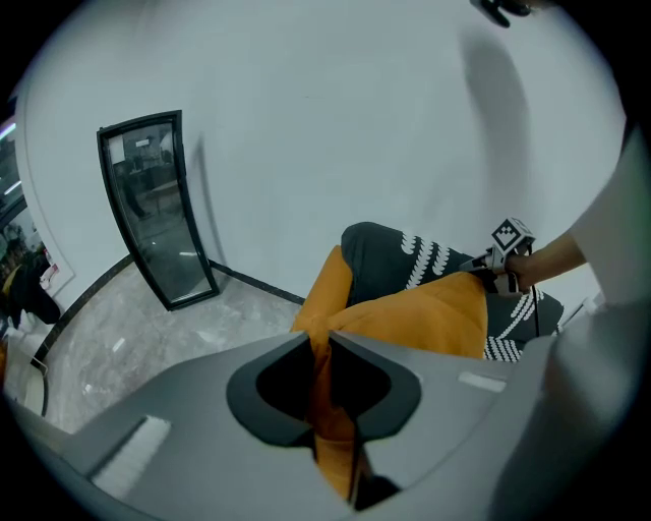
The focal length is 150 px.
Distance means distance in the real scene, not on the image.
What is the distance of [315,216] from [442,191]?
0.466 m

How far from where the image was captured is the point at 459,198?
1.274ft

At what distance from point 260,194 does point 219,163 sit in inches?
11.59

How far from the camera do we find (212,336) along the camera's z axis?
81.0cm

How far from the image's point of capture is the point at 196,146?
0.563m

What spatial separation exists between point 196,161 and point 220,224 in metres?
0.393

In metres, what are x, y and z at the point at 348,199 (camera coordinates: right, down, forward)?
(0.095, -0.221, 0.524)

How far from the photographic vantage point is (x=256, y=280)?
3.234ft

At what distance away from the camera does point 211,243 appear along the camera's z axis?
947 mm

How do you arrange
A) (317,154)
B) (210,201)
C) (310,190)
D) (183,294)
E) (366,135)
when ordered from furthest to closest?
(183,294) → (210,201) → (310,190) → (317,154) → (366,135)

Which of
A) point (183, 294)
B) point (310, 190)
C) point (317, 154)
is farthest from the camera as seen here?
point (183, 294)

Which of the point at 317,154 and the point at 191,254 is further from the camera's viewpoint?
the point at 191,254

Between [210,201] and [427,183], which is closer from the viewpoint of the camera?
[427,183]

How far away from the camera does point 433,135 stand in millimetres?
321

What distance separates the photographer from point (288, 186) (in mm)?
565

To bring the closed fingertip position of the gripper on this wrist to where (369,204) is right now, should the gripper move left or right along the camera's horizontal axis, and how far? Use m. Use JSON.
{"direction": "right", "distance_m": 0.160}

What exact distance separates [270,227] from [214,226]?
1.503 feet

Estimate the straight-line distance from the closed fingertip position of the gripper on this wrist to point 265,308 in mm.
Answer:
954

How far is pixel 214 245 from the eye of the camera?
0.947 m

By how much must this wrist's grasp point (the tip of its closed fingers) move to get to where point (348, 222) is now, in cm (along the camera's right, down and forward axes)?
(9.3, -20.3, 46.1)

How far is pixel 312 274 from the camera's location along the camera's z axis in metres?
0.778

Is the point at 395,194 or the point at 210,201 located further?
the point at 210,201

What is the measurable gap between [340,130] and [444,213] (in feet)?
1.442

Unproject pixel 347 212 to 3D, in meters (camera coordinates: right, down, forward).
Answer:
(0.094, -0.183, 0.549)

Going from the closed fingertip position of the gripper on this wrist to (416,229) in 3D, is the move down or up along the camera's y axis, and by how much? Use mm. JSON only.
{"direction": "up", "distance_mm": 169}

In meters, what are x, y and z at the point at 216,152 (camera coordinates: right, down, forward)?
(-0.506, -0.526, 0.558)

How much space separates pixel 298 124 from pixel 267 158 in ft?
0.590
